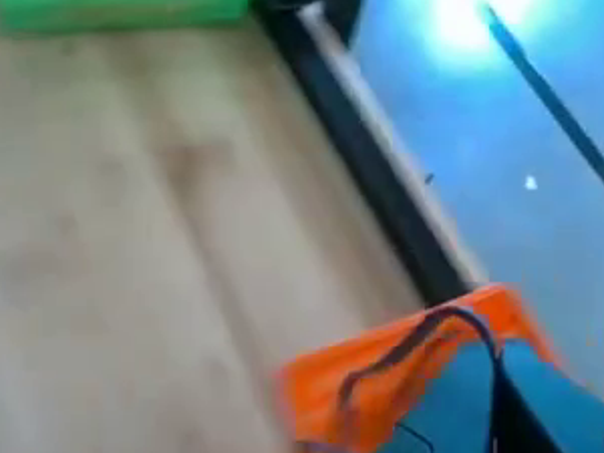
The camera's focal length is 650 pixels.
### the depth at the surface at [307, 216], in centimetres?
~34.7 centimetres

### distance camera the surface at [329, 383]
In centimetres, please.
~24.1 centimetres

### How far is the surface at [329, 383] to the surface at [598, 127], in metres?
~1.912 metres

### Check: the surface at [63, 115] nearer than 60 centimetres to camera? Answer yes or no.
Yes

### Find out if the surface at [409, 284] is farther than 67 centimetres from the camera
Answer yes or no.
No

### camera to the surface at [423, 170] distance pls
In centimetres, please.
~161.2 centimetres

